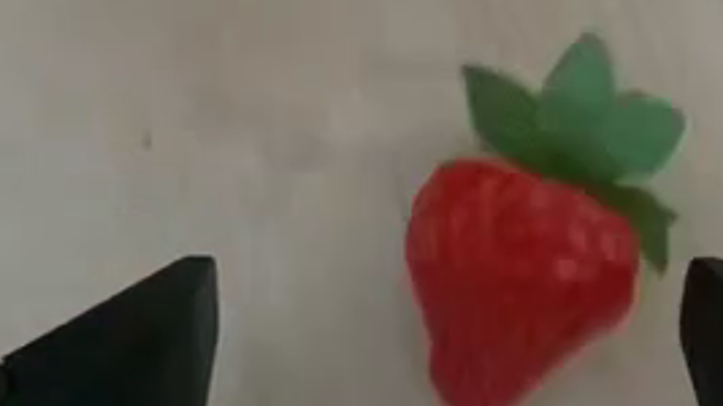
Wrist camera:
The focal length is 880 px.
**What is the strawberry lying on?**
The strawberry is lying on a pale, light-coloured surface.

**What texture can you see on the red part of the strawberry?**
The red part looks bumpy and dimpled, with a few shiny highlights.

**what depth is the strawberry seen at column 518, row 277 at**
about 108 millimetres

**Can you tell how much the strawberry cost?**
No, I can't tell its price.

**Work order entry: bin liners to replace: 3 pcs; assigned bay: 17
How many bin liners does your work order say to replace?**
The work order says to replace 3 pcs.

